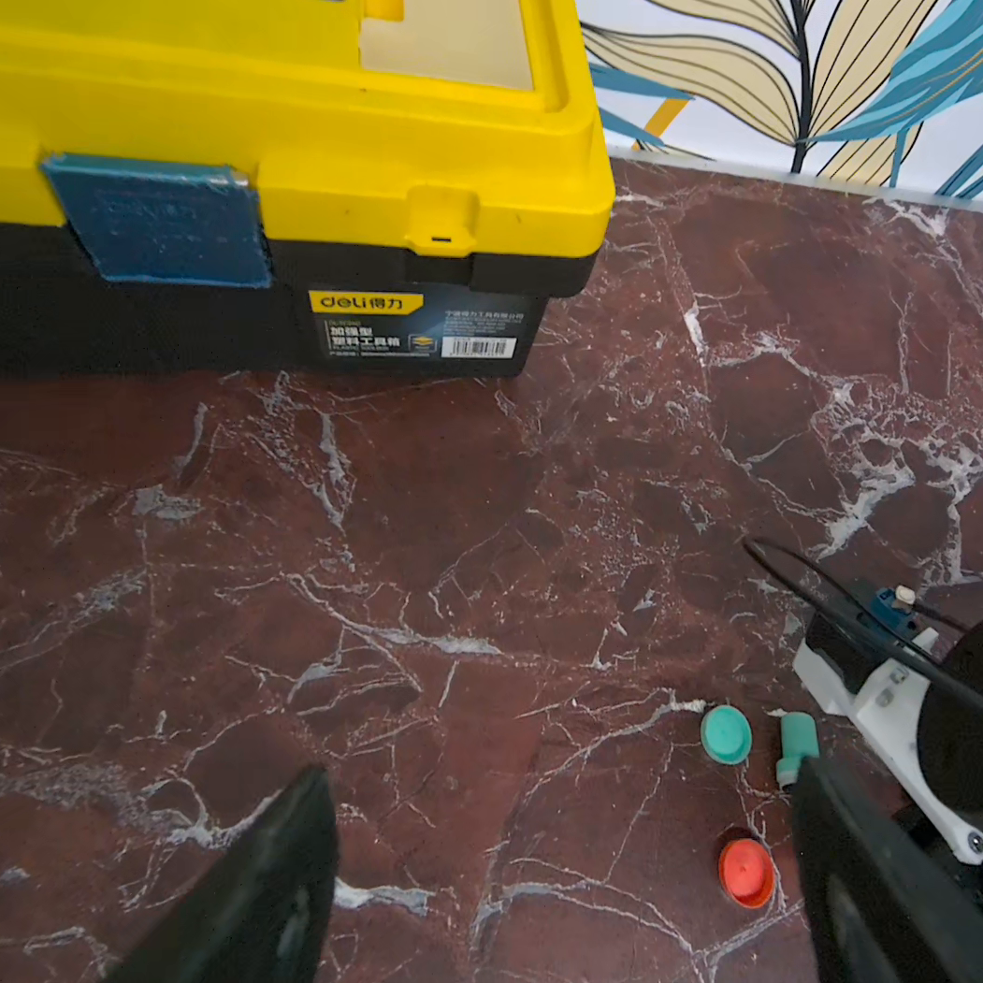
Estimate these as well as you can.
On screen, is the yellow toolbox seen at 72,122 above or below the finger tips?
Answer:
Above
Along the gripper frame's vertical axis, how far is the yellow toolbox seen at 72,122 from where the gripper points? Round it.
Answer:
8 cm up
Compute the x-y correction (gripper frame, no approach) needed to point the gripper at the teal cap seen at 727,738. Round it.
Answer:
9 cm right and 20 cm down
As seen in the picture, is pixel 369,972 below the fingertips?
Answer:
Yes
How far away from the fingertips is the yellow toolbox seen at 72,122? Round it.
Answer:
Approx. 25 cm
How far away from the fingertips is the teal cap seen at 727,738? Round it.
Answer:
Approx. 28 cm
